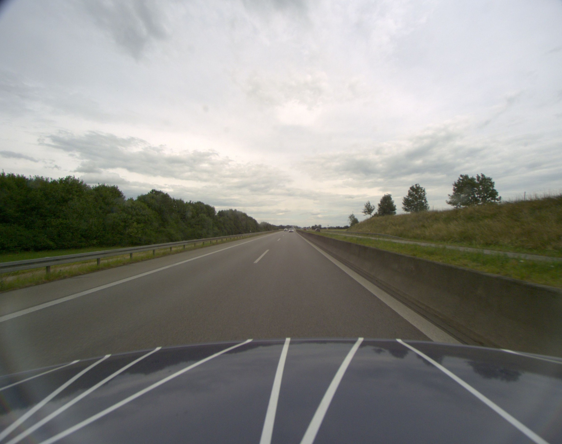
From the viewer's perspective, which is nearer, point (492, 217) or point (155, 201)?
point (492, 217)

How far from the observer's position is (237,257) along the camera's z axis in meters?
12.6

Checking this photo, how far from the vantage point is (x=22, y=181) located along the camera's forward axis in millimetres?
43459

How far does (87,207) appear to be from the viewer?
152ft

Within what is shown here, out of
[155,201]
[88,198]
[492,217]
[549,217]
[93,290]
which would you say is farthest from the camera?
[155,201]

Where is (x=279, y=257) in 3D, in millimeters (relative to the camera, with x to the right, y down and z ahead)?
(-40, 2032, 12215)

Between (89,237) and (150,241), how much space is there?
10742 millimetres

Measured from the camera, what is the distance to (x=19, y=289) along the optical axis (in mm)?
6627

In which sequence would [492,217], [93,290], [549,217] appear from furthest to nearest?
[492,217], [549,217], [93,290]

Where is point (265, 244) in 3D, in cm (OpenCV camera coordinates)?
(-157, 235, 2201)

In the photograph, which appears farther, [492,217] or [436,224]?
[436,224]

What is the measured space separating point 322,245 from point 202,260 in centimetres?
856

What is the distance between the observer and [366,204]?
6794cm

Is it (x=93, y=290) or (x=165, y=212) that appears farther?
(x=165, y=212)

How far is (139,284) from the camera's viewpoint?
6.98 m

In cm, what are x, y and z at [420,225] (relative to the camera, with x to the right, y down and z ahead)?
(2334, 59, 3501)

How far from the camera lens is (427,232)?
31.3 m

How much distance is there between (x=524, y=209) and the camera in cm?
2128

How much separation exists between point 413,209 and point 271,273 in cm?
5142

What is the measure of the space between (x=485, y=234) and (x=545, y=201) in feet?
19.2

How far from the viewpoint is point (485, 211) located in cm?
2629

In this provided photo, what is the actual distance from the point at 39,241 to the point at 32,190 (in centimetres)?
1498

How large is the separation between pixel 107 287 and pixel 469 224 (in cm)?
3447
